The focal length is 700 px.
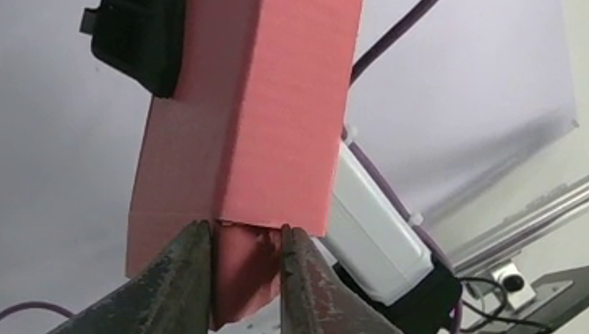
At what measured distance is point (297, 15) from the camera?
161 millimetres

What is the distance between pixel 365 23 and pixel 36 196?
1.370 ft

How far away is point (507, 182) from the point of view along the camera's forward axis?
104.2cm

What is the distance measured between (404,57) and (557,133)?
1.093 ft

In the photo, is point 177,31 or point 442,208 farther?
point 442,208

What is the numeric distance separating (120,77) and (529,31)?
1.835ft

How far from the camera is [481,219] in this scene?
1.04 m

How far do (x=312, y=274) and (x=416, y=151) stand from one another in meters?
0.84

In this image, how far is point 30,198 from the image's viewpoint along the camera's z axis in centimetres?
72.6

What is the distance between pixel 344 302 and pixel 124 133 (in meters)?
0.66

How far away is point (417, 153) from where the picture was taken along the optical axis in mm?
934

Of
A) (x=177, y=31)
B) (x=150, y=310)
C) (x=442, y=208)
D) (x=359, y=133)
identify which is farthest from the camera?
(x=442, y=208)

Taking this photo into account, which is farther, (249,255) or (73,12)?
(73,12)

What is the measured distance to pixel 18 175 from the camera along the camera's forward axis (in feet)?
2.34

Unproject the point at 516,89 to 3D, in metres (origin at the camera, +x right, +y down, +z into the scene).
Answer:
(0.309, -0.108, 0.983)

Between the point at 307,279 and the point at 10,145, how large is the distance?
65.8 cm

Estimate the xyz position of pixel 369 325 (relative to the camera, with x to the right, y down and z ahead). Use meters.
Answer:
(0.010, 0.021, 0.092)

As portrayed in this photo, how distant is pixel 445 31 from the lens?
0.89 metres

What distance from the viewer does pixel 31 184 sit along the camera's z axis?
72.0 centimetres

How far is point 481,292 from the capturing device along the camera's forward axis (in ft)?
2.98

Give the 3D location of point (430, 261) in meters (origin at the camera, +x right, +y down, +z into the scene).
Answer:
(0.099, 0.069, 0.515)

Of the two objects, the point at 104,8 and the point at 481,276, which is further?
the point at 481,276

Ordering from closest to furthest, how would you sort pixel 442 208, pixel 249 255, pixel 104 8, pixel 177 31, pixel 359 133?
pixel 249 255, pixel 177 31, pixel 104 8, pixel 359 133, pixel 442 208
